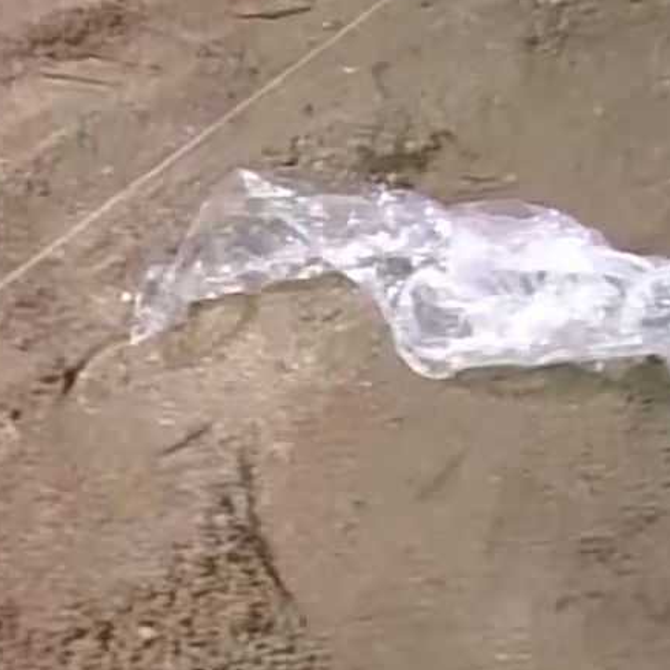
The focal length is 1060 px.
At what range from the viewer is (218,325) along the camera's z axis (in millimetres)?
626

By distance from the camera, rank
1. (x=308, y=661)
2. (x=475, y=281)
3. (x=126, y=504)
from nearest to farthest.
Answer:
(x=308, y=661) < (x=126, y=504) < (x=475, y=281)

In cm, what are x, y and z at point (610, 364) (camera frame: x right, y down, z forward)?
(15.5, 1.7, 59.5)

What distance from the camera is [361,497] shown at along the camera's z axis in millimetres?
552

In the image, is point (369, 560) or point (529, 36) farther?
point (529, 36)

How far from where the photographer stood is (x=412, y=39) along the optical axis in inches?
29.92

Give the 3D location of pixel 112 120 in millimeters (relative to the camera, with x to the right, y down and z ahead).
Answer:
(-146, -141, 717)

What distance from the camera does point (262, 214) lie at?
2.135 feet

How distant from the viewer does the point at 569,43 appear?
0.774 m

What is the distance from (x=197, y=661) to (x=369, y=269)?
0.258m

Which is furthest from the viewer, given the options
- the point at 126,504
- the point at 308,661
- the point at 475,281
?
the point at 475,281

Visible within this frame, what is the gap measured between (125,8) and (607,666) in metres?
0.578

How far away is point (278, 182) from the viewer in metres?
0.663

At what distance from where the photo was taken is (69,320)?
62.5 cm

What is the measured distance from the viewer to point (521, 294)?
1.908 ft

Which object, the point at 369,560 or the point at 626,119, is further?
the point at 626,119

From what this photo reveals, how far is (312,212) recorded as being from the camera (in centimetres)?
64.9

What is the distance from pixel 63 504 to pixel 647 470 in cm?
30.7

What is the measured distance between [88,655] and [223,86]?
405 millimetres

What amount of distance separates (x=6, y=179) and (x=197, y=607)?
332 mm

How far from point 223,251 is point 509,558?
253mm

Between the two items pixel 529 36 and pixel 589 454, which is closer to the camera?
pixel 589 454

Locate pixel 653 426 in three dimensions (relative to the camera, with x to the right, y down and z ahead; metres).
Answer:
(0.175, 0.050, 0.577)
